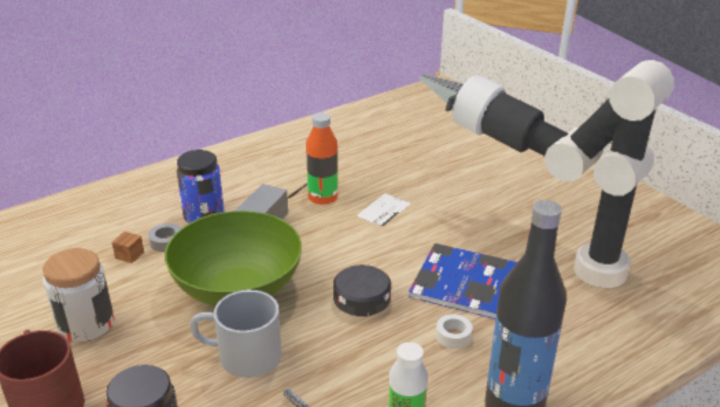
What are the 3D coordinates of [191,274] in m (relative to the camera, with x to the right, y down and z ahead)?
(-0.252, 0.107, 1.209)

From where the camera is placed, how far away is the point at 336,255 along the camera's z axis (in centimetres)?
128.0

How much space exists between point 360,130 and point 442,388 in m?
0.707

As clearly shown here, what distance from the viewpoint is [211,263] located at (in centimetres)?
124.3

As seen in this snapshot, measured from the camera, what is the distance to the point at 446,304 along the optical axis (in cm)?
117.8

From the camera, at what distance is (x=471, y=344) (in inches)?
43.76

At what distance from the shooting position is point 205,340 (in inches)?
42.49

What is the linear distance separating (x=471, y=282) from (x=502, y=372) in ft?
0.878

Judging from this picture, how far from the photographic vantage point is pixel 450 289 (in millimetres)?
1193

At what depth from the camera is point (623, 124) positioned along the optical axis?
1089 millimetres

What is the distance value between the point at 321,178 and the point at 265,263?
202 mm

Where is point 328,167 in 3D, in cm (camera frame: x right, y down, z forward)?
(-5.3, -6.0, 136.4)

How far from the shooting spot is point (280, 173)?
148.8cm

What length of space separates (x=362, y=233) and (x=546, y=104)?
521mm

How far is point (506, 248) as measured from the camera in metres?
1.298

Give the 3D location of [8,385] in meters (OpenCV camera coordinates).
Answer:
(-0.408, 0.212, 0.935)
